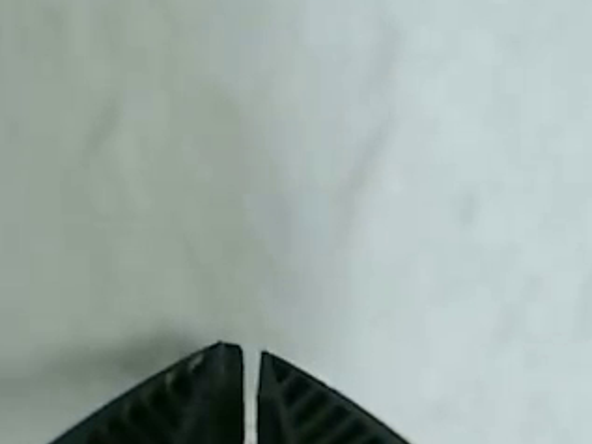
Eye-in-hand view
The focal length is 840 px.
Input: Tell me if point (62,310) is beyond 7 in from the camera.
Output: no
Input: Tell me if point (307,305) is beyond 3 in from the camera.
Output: yes
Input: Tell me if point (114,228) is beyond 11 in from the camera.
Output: no
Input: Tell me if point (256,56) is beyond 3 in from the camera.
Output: yes
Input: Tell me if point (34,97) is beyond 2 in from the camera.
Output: yes
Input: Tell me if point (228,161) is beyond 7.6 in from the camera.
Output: no
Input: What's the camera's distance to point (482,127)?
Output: 5.0 in
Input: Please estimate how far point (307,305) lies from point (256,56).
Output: 1.5 in
